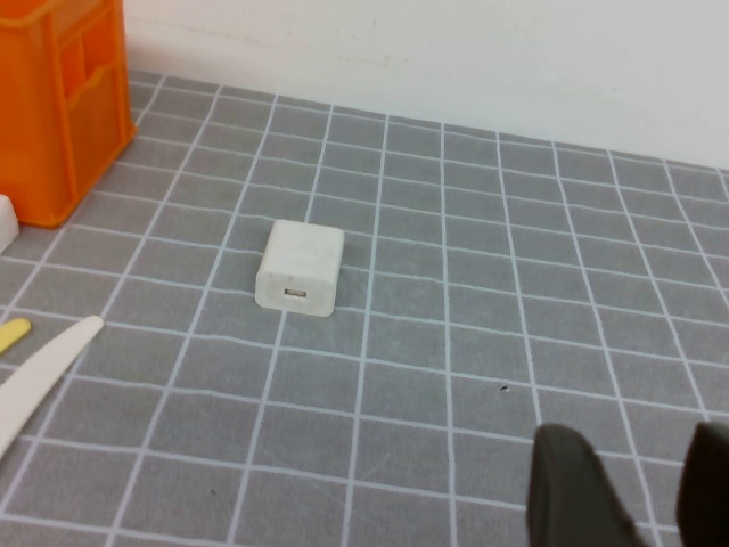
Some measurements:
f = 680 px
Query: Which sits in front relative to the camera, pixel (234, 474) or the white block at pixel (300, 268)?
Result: Going with pixel (234, 474).
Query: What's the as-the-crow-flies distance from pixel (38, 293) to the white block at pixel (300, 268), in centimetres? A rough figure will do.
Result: Best guess: 15 centimetres.
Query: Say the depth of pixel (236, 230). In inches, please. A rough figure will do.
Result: About 18 inches from the camera.
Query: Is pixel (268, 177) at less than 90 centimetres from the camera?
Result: Yes.
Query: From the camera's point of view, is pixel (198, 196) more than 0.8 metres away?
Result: No.
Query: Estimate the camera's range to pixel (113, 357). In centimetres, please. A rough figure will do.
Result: Roughly 36 centimetres.
